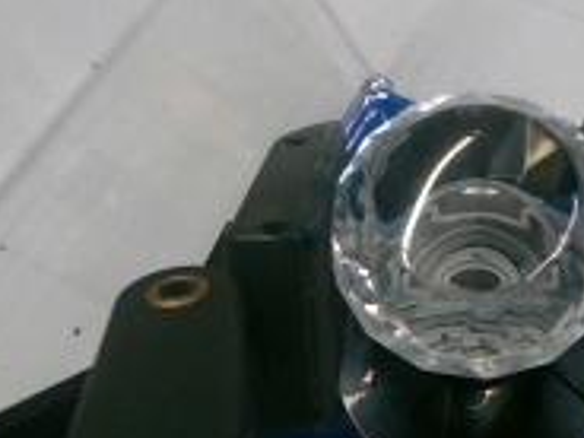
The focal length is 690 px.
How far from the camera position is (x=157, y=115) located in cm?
18.7

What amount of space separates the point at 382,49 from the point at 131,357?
0.429 ft

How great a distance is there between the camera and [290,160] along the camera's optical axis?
3.91 inches

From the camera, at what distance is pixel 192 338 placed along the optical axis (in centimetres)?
7.2

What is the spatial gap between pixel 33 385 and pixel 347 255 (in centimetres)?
10.4

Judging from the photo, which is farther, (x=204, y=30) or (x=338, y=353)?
(x=204, y=30)

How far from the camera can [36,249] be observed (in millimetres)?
179

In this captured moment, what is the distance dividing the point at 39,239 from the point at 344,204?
111mm

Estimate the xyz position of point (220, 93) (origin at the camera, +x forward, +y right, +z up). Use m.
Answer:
(0.186, -0.017, 0.032)

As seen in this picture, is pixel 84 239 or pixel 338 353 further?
pixel 84 239

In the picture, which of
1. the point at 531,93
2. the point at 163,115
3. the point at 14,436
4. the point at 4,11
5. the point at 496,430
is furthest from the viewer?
the point at 4,11

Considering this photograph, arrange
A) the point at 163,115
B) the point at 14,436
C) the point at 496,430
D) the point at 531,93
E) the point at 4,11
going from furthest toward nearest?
1. the point at 4,11
2. the point at 163,115
3. the point at 531,93
4. the point at 496,430
5. the point at 14,436

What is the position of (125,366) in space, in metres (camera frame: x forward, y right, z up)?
(0.069, -0.015, -0.014)

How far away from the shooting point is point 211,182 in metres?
0.176

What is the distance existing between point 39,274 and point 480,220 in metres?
0.122

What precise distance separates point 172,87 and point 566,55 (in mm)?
103

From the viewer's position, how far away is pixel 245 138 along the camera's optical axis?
0.587 ft

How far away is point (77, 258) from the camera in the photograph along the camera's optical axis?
6.90 inches

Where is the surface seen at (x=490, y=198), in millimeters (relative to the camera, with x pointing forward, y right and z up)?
(86, 25, 3)

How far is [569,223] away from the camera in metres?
0.083

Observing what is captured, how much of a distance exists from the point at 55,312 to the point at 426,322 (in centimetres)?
11.3

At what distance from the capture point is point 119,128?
0.616 feet

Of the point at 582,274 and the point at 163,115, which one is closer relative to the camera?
the point at 582,274
